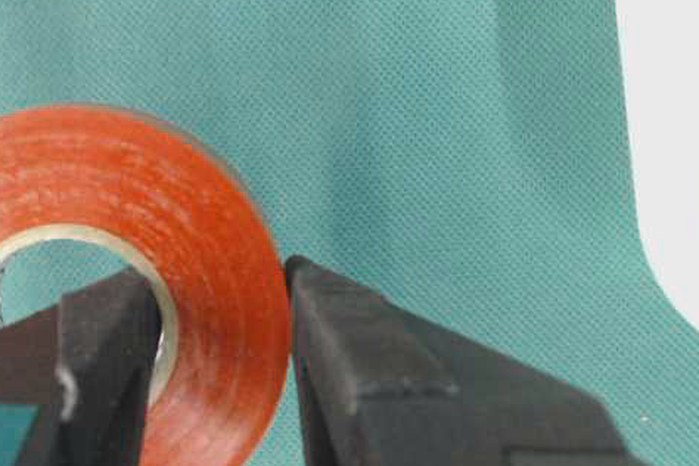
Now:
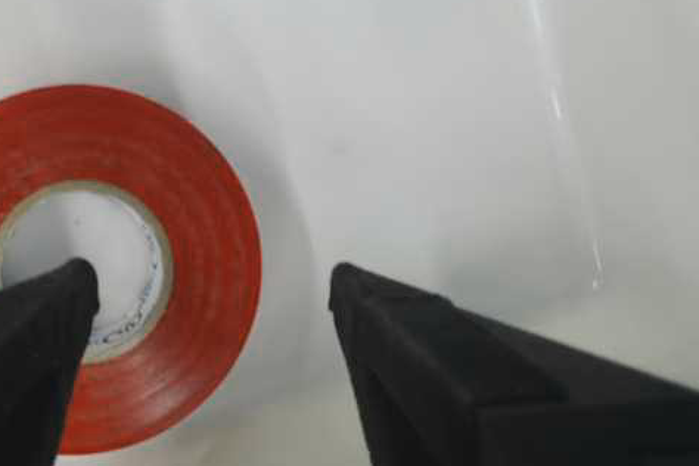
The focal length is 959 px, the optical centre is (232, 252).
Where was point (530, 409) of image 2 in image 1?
on the gripper
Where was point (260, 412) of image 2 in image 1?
out of view
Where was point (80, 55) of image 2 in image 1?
out of view
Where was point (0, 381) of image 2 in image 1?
on the gripper
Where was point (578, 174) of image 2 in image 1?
out of view
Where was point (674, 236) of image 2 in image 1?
out of view
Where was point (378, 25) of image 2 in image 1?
out of view
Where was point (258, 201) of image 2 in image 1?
out of view
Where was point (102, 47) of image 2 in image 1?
out of view
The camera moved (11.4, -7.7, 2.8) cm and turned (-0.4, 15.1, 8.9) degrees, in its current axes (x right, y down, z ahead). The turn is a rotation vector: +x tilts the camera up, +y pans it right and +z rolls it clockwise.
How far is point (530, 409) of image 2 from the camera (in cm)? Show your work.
Match in image 1: it moves with the camera, so can't triangulate
Depth ≈ 8.7 cm
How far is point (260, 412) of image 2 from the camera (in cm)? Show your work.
Match in image 1: out of view, so can't triangulate
Depth ≈ 22.0 cm
